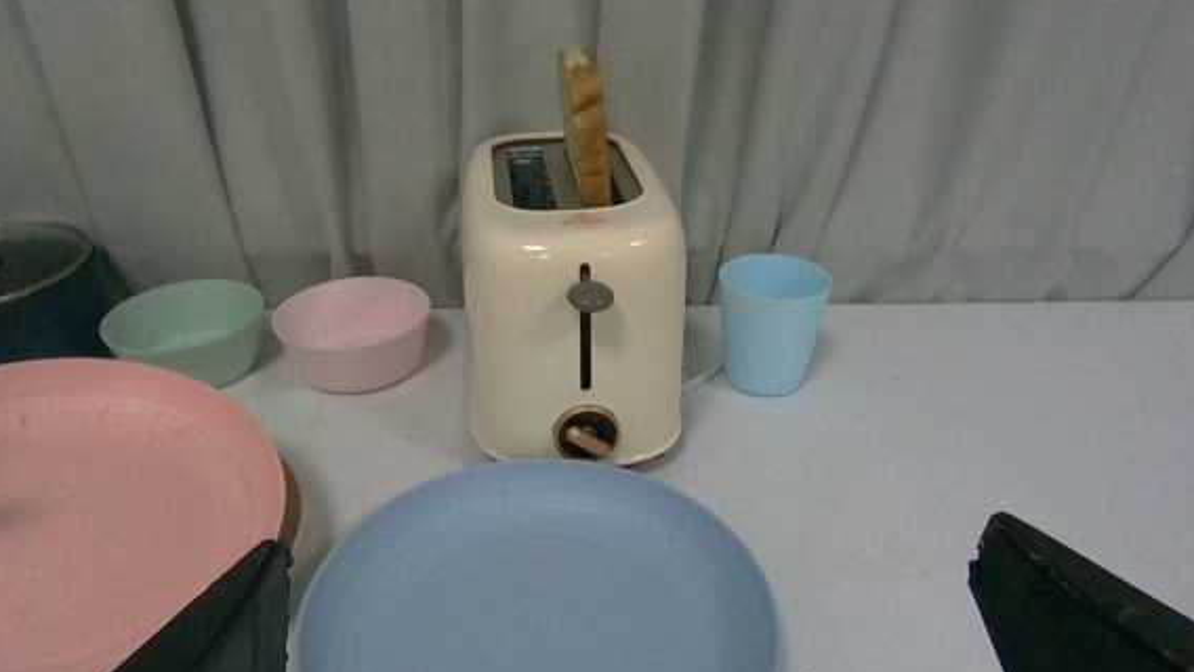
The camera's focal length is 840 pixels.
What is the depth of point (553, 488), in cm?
48.6
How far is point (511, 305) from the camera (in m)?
0.466
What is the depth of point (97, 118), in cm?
61.9
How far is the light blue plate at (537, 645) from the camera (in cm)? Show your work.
Actual size ≈ 21.7 cm
Edges: (299, 651), (776, 651)
Size in pixels = 776 − 299 = 477 px
Distance = focal length × actual size ÷ size in pixels = 840 × 21.7 ÷ 477 = 38.2 cm
